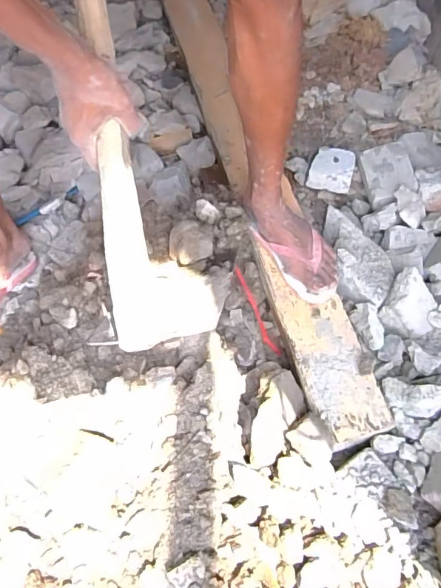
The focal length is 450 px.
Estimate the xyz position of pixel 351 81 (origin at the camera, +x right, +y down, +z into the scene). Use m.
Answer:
(0.343, -0.558, 1.170)

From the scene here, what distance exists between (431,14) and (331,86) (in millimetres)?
391

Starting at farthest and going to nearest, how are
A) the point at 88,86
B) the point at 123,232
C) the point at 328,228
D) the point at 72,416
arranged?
the point at 328,228 → the point at 72,416 → the point at 123,232 → the point at 88,86

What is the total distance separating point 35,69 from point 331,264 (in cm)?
85.4

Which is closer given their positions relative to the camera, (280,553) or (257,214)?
(280,553)

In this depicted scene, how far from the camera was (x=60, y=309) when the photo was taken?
2.404 feet

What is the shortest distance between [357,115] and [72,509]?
3.486ft

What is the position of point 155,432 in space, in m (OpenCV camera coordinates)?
(-0.098, 0.210, 0.689)

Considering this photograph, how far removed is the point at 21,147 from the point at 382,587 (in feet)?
3.632

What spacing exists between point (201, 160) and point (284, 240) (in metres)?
0.376

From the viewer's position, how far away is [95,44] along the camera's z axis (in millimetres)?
499

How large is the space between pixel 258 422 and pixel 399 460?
231 millimetres

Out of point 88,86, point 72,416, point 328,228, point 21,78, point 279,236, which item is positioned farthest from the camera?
point 21,78

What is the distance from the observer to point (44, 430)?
644 millimetres

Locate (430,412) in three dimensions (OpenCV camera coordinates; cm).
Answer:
(33.1, 18.7, 69.9)

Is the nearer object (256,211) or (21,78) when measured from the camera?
(256,211)

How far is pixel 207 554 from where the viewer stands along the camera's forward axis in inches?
21.89

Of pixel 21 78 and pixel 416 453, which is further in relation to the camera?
pixel 21 78

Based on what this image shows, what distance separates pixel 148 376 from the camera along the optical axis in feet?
2.349

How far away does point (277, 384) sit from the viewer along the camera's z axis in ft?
2.250

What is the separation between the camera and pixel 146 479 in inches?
26.04

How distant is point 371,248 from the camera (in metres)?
0.872

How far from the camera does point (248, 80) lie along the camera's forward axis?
0.585 metres
